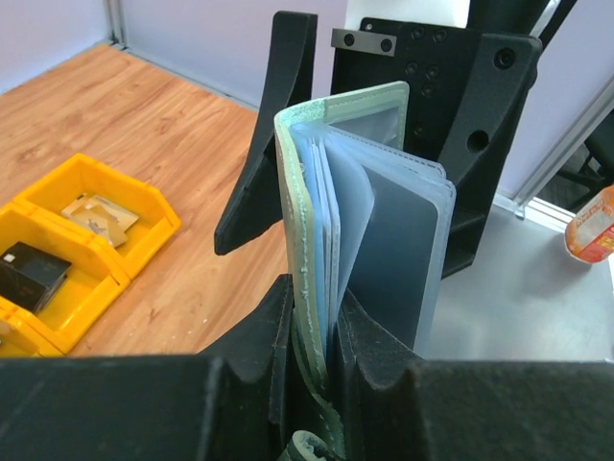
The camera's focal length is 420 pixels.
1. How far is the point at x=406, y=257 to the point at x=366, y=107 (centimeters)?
6.9 centimeters
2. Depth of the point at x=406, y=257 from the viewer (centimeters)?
12.6 centimeters
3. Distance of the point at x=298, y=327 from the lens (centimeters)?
10.7 centimeters
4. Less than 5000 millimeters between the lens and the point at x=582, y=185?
yes
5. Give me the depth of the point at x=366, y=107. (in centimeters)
16.4 centimeters
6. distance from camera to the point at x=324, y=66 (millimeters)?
882 millimeters
